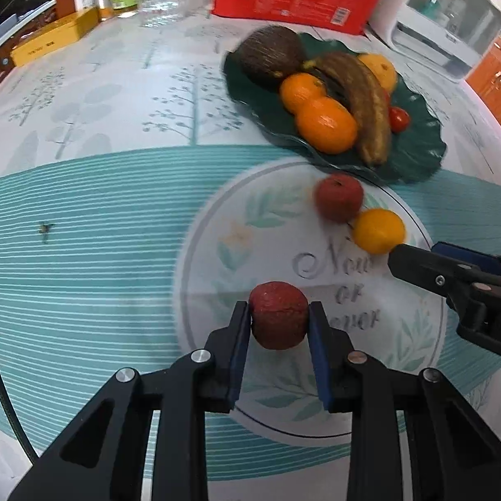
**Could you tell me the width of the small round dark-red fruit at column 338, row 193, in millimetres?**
roughly 32 millimetres

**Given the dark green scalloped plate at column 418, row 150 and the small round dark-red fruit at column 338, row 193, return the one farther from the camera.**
the dark green scalloped plate

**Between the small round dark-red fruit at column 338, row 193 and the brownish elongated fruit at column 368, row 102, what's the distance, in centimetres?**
roughly 9.1 centimetres

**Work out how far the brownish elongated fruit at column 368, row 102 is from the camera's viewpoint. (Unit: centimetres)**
roughly 16.9 centimetres

